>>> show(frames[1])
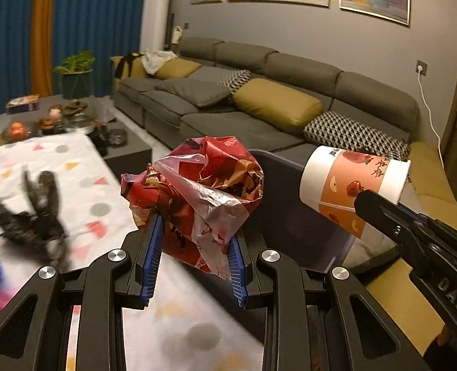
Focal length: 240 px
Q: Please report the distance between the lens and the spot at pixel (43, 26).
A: ~1.665 m
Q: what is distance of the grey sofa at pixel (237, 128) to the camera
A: ~1.390 m
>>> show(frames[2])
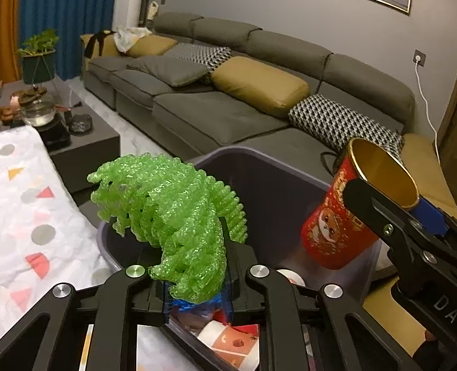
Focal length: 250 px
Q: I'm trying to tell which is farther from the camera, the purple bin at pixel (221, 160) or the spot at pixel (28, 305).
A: The purple bin at pixel (221, 160)
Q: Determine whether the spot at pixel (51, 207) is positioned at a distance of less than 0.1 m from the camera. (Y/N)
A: N
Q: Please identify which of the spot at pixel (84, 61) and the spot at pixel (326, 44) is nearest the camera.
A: The spot at pixel (326, 44)
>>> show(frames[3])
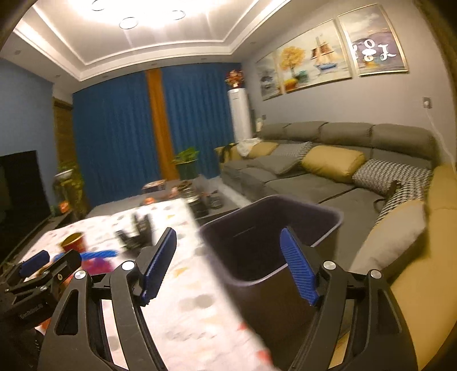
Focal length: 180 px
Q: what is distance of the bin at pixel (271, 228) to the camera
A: ~0.449 m
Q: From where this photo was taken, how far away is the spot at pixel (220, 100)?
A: ~3.292 m
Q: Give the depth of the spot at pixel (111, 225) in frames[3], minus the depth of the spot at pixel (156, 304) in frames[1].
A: 0.329 m
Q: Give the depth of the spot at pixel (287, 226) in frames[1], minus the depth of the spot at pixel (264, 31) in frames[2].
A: -1.197 m
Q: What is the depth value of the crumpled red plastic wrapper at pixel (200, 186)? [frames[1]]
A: ~0.101 m
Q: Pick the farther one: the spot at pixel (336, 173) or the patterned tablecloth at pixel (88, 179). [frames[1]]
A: The patterned tablecloth at pixel (88, 179)
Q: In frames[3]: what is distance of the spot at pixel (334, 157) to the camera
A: ~1.355 m
